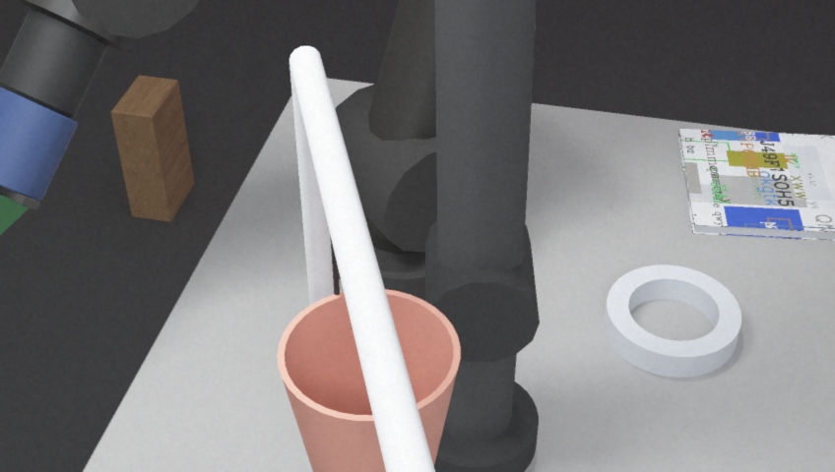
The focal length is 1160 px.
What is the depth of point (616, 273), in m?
1.050
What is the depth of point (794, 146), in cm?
118.2
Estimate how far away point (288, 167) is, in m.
1.173
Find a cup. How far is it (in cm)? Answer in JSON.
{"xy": [340, 382], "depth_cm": 55.1}
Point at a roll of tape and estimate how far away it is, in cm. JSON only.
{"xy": [667, 350], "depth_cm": 94.3}
